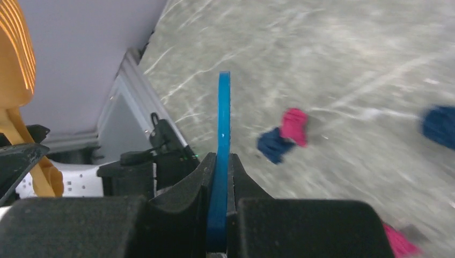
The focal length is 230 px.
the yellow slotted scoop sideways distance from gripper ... 14.1cm left
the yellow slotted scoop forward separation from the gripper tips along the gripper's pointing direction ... 5.8cm
